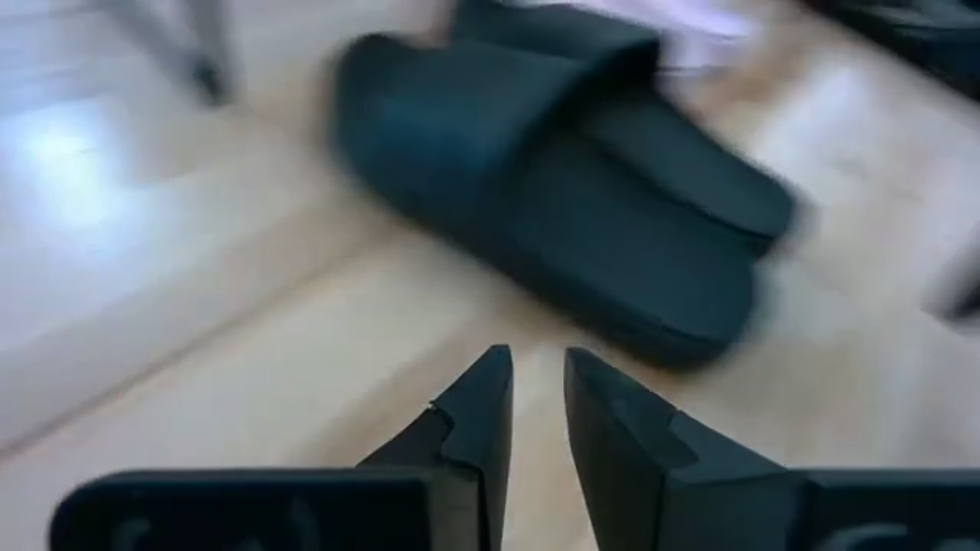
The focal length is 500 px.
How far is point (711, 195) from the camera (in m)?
0.254
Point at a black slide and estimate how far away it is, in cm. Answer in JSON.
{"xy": [454, 138], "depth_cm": 20.3}
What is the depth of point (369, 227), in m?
0.223
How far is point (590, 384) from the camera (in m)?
0.085
